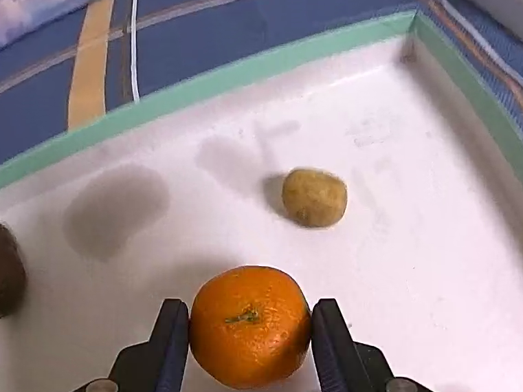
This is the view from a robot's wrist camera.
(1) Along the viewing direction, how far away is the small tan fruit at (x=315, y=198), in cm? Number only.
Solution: 15.7
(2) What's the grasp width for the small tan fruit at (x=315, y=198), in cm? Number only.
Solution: 2.7
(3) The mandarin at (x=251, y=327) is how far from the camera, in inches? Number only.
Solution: 4.3
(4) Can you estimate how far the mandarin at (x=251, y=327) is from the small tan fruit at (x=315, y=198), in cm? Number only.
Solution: 6.4
